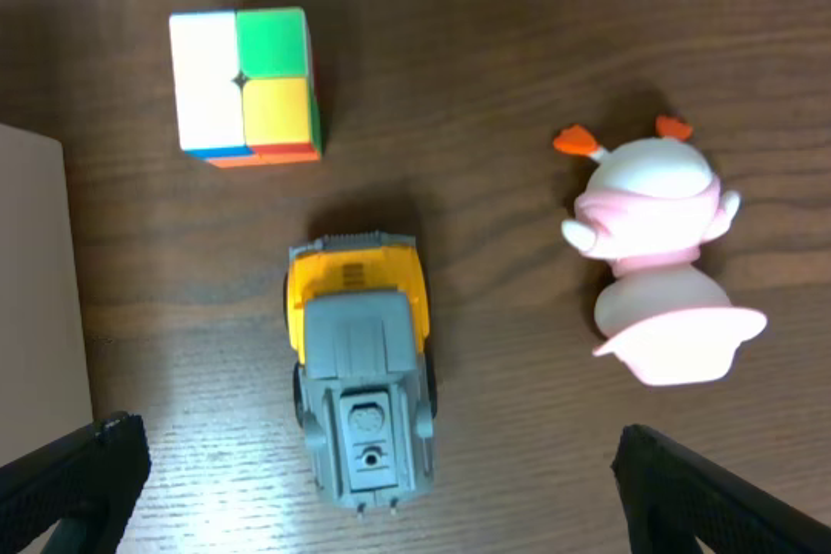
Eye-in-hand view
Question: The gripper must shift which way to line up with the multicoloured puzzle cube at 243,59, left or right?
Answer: left

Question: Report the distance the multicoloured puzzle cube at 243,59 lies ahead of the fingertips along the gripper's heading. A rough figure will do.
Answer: 13cm

